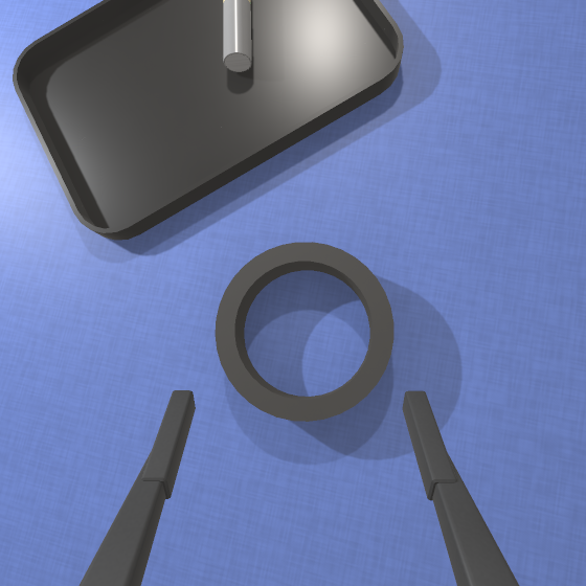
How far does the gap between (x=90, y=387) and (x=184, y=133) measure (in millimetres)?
175

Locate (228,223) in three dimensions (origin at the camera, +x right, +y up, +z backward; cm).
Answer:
(-4.1, 4.5, -27.5)

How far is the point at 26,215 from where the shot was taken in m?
0.292

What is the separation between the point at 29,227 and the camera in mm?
290

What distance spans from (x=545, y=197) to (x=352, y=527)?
0.222 meters

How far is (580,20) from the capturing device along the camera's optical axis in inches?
10.69

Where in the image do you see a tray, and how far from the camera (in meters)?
[178,103], 0.290 meters

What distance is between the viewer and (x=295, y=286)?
0.862 feet

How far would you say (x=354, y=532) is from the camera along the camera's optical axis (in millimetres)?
236

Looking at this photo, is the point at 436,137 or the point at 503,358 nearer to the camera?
the point at 503,358

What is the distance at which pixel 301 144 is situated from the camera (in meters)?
0.278

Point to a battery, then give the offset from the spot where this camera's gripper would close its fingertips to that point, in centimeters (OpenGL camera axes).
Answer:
[238,35], offset (-3.7, 19.7, -14.5)

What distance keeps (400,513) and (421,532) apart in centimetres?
1.4

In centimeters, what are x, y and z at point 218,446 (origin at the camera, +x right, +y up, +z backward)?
(-4.4, -9.0, -25.2)

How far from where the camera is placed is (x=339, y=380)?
0.822ft

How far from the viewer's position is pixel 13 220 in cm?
29.2

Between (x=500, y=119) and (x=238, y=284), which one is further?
(x=500, y=119)

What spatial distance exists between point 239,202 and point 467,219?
5.59 inches
